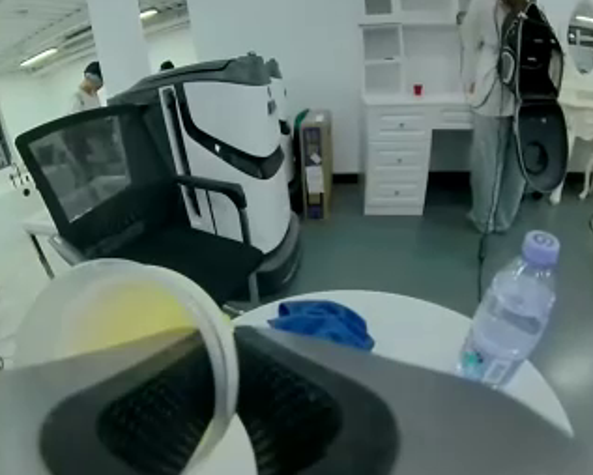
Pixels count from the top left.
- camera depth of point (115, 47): 1.135 m
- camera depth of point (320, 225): 1.865 m
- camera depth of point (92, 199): 0.754 m
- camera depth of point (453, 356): 0.353 m
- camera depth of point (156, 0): 2.869 m
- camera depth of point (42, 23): 2.365 m
